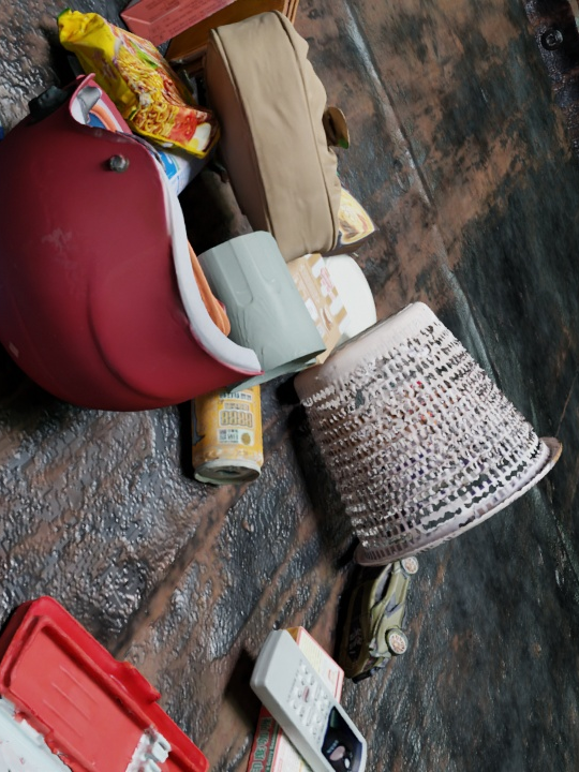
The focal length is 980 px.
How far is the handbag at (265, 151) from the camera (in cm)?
83.7
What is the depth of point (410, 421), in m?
1.078
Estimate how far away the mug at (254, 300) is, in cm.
78.4
